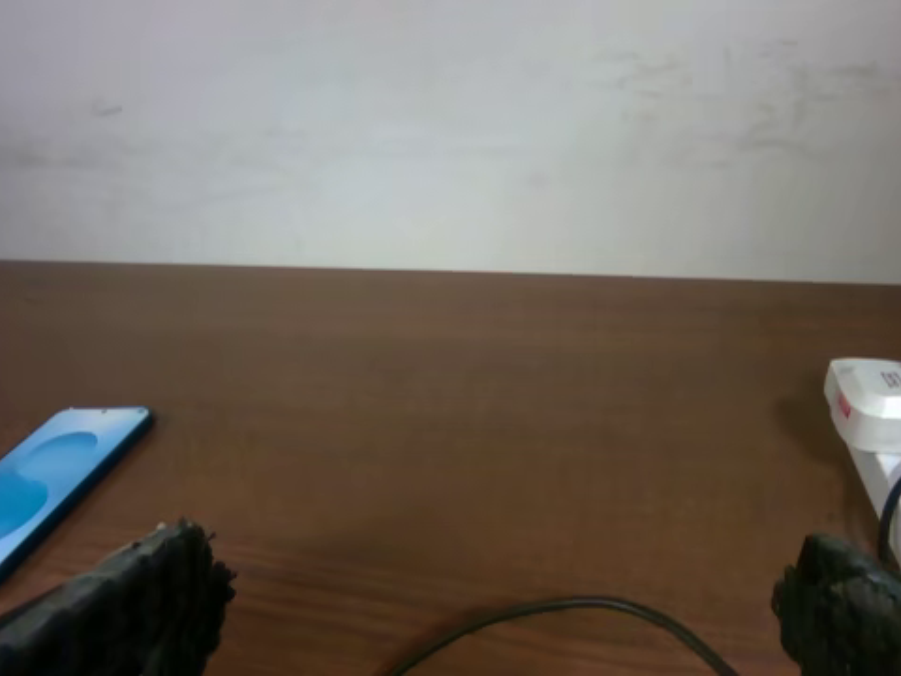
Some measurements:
For the phone located at (29, 492), what's the left/right correction for the gripper?
=> 28.9 centimetres left
